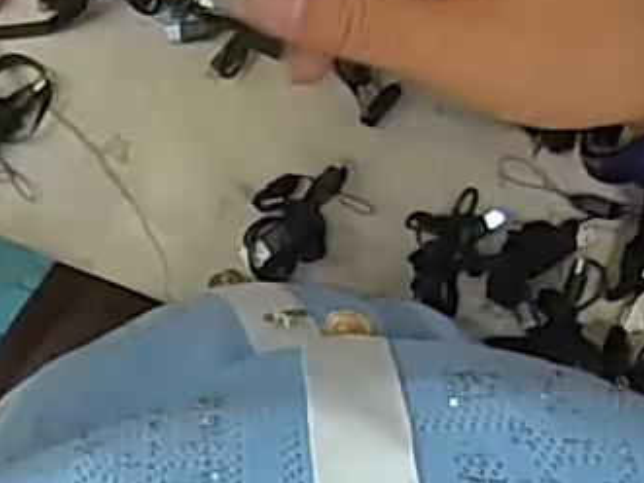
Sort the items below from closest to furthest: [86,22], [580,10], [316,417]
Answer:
[580,10] < [316,417] < [86,22]

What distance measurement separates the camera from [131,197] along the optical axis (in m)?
0.517

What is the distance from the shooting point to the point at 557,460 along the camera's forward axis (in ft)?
0.870

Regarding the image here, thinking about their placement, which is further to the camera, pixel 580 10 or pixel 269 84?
pixel 269 84

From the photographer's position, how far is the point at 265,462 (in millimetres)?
274

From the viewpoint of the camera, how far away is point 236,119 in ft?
1.697

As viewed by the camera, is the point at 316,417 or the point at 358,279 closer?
the point at 316,417

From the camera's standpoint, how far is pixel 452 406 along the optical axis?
281mm

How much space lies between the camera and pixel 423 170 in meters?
0.522

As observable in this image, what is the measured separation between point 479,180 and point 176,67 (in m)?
0.156

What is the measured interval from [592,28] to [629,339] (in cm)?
31.5

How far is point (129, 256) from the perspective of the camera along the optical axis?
518mm

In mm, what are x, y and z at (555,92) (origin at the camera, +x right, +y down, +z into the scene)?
(56, -36, 262)

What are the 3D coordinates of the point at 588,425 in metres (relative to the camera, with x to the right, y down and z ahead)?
(0.066, 0.045, 0.270)

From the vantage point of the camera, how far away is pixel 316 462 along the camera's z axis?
27.2cm

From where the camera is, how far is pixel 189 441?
28.0 centimetres

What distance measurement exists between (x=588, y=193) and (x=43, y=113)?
265 mm

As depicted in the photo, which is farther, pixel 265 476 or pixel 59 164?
pixel 59 164

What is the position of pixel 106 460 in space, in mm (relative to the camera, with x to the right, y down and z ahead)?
(-54, 55, 272)

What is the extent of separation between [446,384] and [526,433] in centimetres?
2.6

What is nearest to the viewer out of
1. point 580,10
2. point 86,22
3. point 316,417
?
point 580,10

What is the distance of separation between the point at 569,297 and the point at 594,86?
11.06 inches

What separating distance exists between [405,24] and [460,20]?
1.3 centimetres
